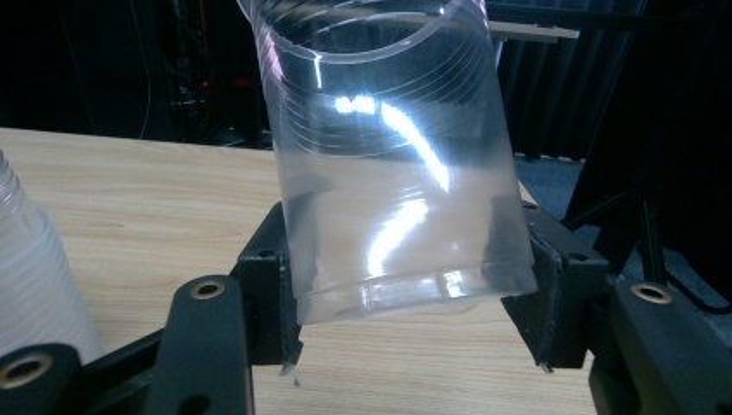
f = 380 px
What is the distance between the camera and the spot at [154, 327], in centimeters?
Approximately 22.4 centimeters.
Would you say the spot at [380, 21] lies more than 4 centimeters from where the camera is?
Yes.
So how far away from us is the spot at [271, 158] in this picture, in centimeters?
It's about 45.8 centimeters away.
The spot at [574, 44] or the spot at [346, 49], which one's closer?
The nearer one is the spot at [346, 49].
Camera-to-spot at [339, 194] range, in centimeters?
It's 7.5 centimeters away.
